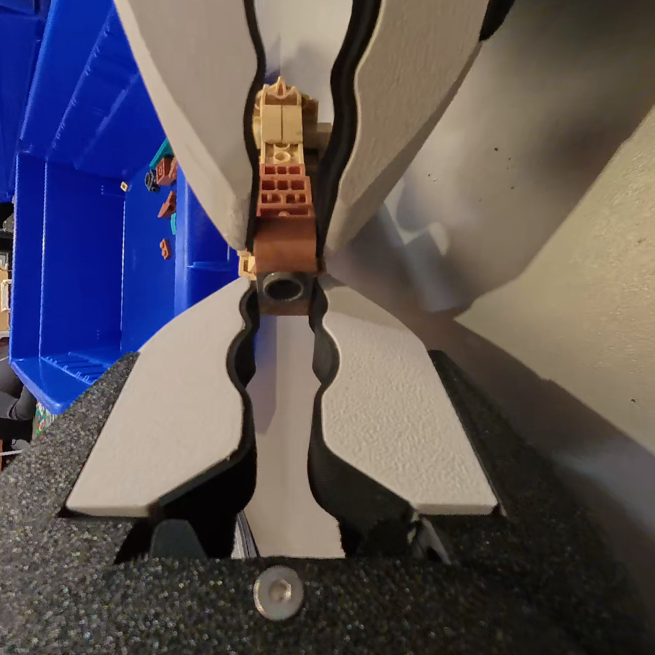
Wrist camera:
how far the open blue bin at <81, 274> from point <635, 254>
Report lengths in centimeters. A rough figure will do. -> It's about 44 centimeters.
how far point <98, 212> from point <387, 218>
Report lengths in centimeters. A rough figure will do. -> It's about 37 centimeters.
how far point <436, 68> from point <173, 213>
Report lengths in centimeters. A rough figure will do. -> It's about 28 centimeters.
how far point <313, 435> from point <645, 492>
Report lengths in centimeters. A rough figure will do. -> It's about 9 centimeters.
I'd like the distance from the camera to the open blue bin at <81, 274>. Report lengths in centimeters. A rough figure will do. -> That's 40 centimeters.
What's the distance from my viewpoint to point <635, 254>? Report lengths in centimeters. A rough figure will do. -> That's 11 centimeters.
